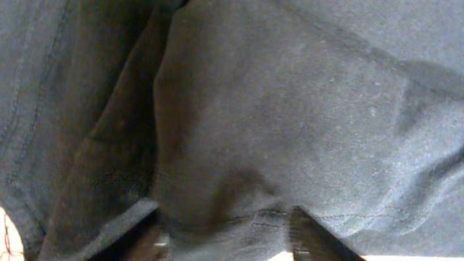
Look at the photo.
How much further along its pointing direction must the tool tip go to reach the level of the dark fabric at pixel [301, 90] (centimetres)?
2.2
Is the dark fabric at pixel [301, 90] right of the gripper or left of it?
right
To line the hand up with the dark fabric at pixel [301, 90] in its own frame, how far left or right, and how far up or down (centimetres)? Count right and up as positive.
[2.9, 4.5]
